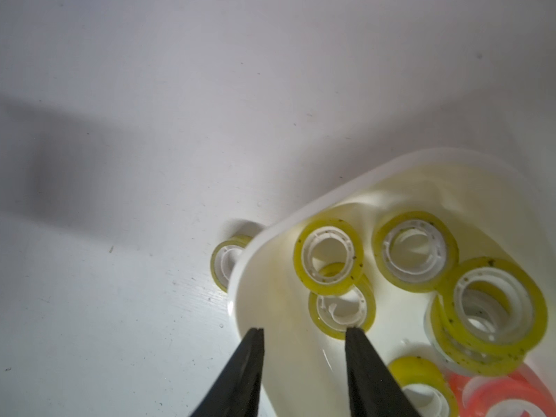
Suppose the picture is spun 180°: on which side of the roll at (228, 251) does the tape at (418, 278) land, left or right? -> left
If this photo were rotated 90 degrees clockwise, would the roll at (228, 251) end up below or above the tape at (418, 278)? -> above
